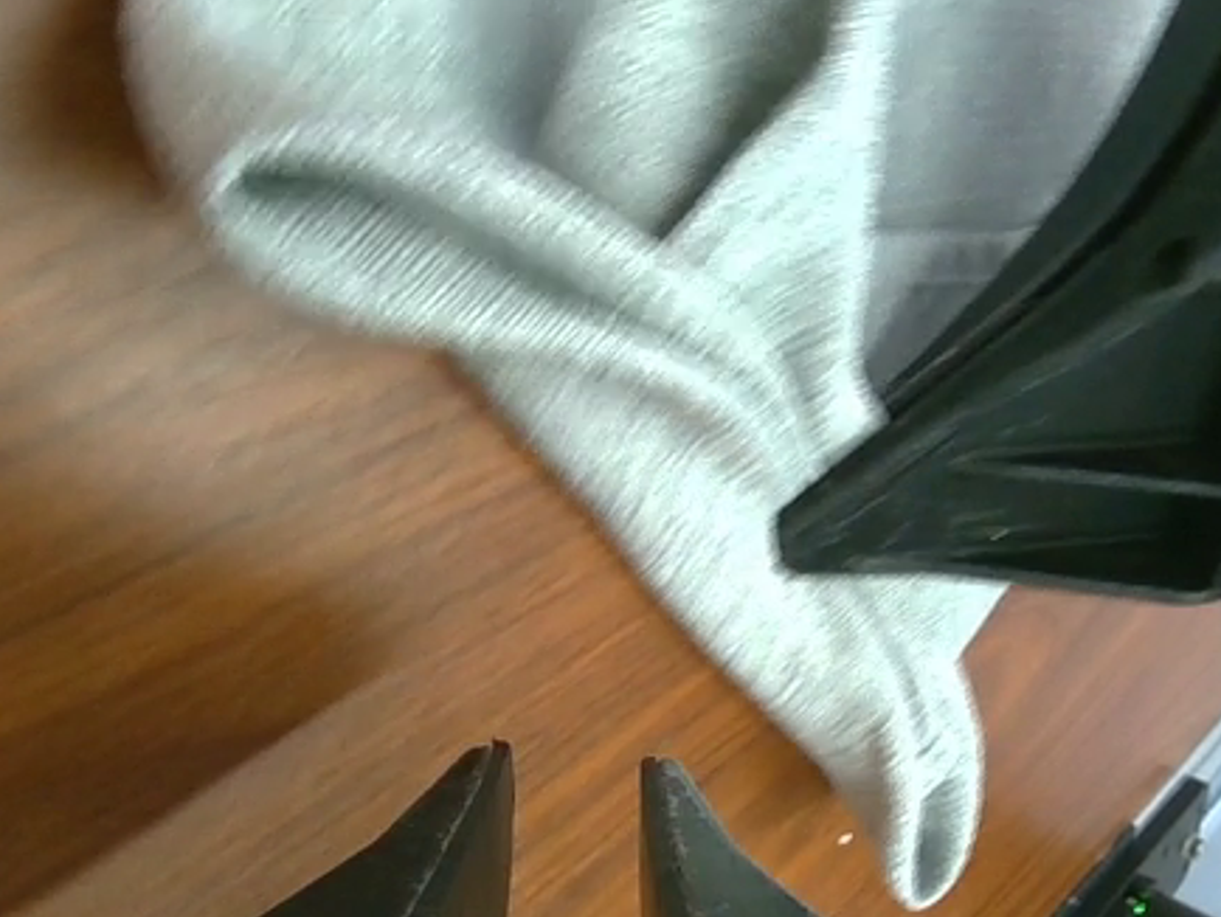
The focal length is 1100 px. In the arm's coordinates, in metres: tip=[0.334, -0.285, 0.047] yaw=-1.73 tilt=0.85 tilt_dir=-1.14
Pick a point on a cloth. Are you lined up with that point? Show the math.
Cloth: pixel (637, 161)
Spot straight below the gripper: (422, 682)
Error right in the image ≈ 0.039 m
Error up in the image ≈ 0.076 m
Image right, in the arm's axes = (cos(yaw), sin(yaw)) = (cos(-1.73), sin(-1.73)) = (-0.159, -0.987)
Image up, in the arm's axes = (-sin(yaw), cos(yaw)) = (0.987, -0.159)
Move = error right * image right + error up * image up = 0.039 * (-0.159, -0.987) + 0.076 * (0.987, -0.159) = (0.069, -0.051) m
New position = tip + move = (0.334, -0.285) + (0.069, -0.051) = (0.403, -0.336) m
Length of the move = sqrt(0.069^2 + (-0.051)^2) = 0.086 m
Lined up (within 0.02 m)? 0.086 >= 0.02, so no
